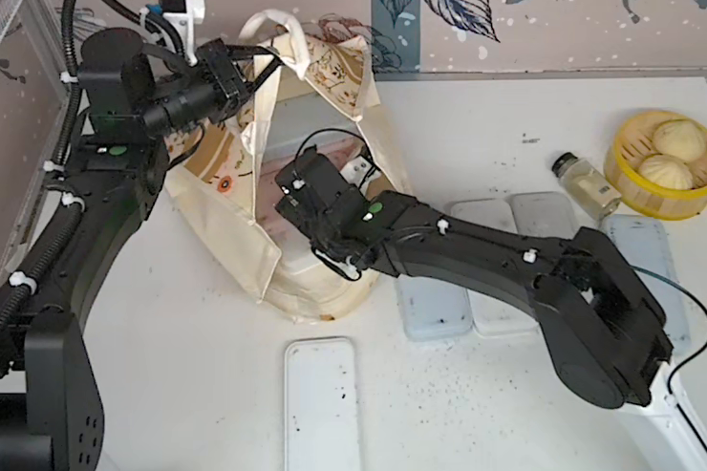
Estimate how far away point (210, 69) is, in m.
0.710
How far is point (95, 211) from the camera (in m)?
0.574
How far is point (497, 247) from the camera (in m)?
0.622
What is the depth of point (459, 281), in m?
0.646
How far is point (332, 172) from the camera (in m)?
0.755
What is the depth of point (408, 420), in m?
0.855
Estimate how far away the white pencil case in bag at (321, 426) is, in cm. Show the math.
Actual size ≈ 8.9 cm
Opposite edges: (284, 427), (358, 424)
Apparent size = √((358 − 284)² + (427 − 424)²) = 74 px
Focal length ≈ 690 px
Distance from the camera = focal length × actual size ÷ apparent size = 690 × 8.9 ÷ 74 = 83.0 cm
